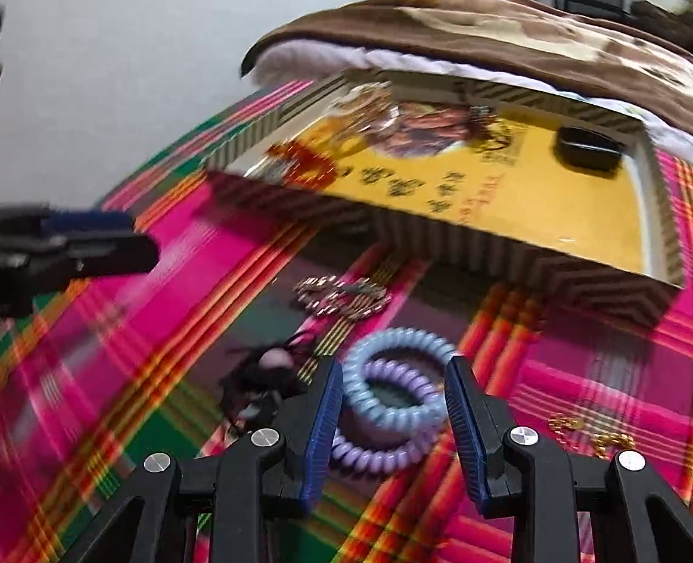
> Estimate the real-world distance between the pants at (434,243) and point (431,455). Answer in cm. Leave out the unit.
no pants in this image
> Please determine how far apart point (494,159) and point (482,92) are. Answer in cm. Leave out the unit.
11.4
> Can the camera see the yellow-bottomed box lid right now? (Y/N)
Y
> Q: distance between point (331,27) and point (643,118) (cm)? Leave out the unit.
70.6
